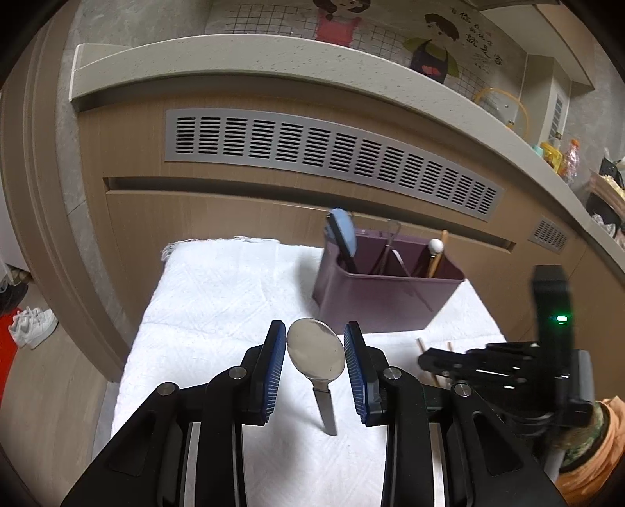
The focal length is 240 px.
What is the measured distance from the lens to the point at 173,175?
0.30 metres

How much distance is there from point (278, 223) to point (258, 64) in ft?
0.79

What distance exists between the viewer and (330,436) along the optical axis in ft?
0.63

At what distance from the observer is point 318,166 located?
0.32m

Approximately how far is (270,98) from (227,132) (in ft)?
0.24

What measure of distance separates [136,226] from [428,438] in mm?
472

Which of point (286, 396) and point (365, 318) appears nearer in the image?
point (286, 396)

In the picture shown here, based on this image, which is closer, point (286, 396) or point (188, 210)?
point (286, 396)

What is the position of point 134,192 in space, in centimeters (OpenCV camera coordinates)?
(-30.1, -11.9, 30.9)

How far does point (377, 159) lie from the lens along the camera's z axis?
0.32 meters

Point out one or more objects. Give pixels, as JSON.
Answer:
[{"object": "spoon", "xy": [317, 356]}]

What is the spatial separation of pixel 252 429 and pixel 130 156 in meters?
0.41

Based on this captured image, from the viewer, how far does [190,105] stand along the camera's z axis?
0.796ft

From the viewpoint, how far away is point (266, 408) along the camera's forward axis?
7.2cm

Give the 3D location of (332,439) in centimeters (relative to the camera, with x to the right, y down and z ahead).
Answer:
(1.8, 17.4, 19.1)

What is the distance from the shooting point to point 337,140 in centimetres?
29.7

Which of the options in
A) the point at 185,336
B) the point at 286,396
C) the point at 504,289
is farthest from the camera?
the point at 504,289

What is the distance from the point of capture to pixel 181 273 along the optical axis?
315mm
